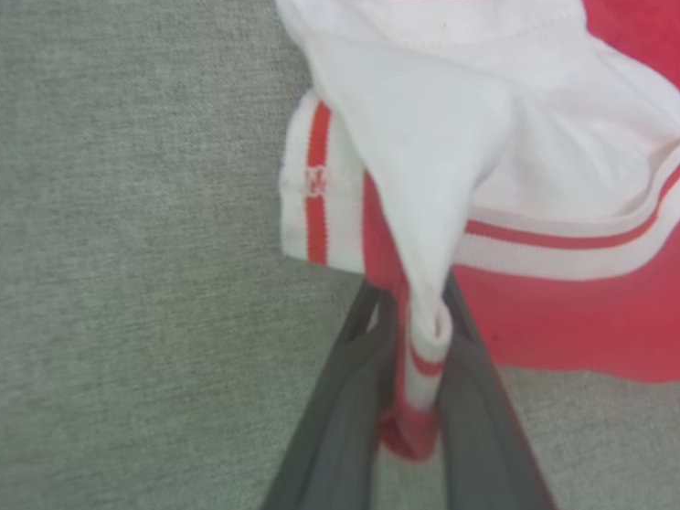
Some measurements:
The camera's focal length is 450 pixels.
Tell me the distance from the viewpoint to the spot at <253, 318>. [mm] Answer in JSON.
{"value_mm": 134}

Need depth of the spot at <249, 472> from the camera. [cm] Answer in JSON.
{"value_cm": 13.0}

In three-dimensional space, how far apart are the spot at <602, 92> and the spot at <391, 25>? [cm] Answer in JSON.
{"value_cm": 6.6}

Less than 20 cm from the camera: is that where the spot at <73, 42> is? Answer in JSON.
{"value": true}

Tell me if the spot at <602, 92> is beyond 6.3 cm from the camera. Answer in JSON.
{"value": true}

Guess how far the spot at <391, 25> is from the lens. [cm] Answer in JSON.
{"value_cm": 13.0}

